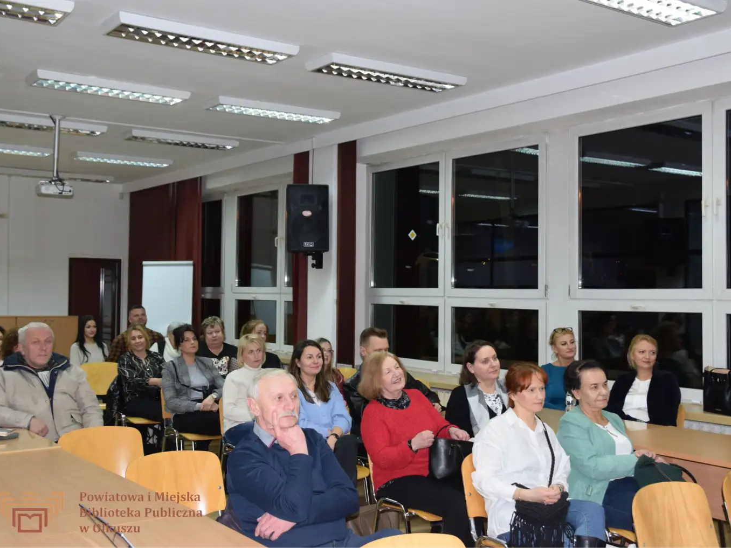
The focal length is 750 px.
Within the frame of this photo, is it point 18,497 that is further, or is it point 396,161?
point 396,161

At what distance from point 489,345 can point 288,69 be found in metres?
2.64

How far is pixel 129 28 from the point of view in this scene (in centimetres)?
460

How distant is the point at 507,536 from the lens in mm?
3189

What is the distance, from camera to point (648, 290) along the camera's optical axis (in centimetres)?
567

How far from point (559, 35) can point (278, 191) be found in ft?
17.6

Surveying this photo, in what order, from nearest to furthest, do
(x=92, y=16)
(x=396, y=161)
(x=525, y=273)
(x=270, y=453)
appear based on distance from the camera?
(x=270, y=453) < (x=92, y=16) < (x=525, y=273) < (x=396, y=161)

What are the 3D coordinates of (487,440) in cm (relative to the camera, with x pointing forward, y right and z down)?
(328, 53, 73)

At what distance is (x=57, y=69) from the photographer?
572cm

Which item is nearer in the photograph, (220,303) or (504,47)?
(504,47)

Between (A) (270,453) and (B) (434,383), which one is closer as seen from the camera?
(A) (270,453)

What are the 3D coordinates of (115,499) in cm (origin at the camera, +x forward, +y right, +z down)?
(284, -94, 85)

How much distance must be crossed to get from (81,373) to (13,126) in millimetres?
3660

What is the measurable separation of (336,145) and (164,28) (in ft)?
11.2

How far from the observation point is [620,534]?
3.48 meters

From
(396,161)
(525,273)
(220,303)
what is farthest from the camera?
(220,303)

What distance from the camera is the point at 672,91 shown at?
508 cm

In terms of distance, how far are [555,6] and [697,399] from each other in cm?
296

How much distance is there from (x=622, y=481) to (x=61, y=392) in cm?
329

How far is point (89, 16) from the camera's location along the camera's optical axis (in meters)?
4.62

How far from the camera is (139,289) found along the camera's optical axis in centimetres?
1168

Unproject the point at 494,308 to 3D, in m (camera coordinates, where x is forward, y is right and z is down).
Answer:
(6.88, 1.18, 0.32)

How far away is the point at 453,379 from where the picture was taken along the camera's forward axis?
22.7 feet
